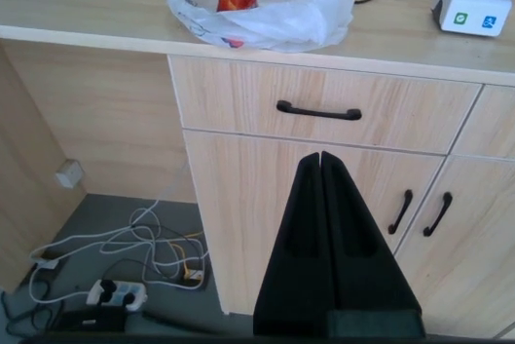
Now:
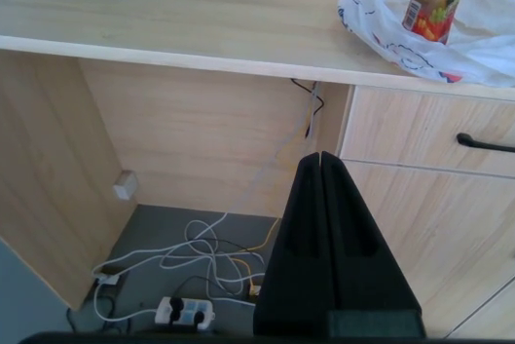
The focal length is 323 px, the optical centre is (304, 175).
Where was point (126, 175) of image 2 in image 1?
[69, 164]
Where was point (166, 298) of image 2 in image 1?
[99, 281]
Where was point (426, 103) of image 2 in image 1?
[237, 71]
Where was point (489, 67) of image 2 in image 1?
[253, 30]
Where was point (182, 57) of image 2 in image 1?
[0, 27]
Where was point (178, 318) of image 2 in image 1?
[109, 299]
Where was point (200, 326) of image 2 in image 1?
[128, 307]
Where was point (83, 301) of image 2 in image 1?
[18, 285]
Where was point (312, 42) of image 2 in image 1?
[142, 17]
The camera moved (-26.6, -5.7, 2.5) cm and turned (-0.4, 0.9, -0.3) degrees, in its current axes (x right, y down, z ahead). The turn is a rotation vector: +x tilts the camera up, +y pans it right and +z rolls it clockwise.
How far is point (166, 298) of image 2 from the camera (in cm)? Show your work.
Same point in image 1: (99, 281)
Lens distortion: small
Without the rotation = (99, 281) rotated by (0.4, -0.9, 0.3) degrees = (92, 278)
Shift in x = 92 - 166 = -74 px
Pixels from centre = 92 - 304 = -212 px
Depth = (focal length * move right - pixels from centre * move ahead) / shift = (323 * (-26.6) - (-212) * 2.5) / (-74) = (-8591.8 - (-530)) / (-74) = -8061.8 / (-74) = 108.9 cm
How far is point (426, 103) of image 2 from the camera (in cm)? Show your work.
Same point in image 1: (237, 71)
Lens distortion: small
Without the rotation = (237, 71) rotated by (0.4, -0.9, 0.3) degrees = (232, 68)
Shift in x = 232 - 426 = -194 px
Pixels from centre = 232 - 304 = -72 px
Depth = (focal length * move right - pixels from centre * move ahead) / shift = (323 * (-26.6) - (-72) * 2.5) / (-194) = (-8591.8 - (-180)) / (-194) = -8411.8 / (-194) = 43.4 cm
